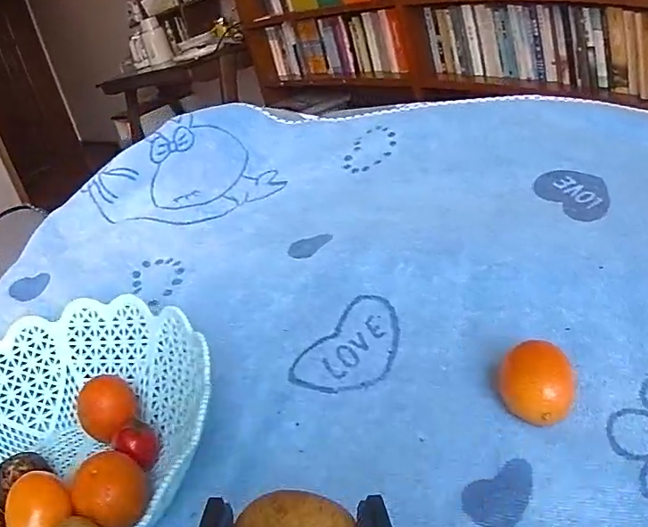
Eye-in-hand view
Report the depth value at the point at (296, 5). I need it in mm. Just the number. 1921
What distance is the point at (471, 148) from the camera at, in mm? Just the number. 494
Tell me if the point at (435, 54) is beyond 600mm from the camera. Yes.
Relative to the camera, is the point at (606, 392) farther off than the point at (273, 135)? No.
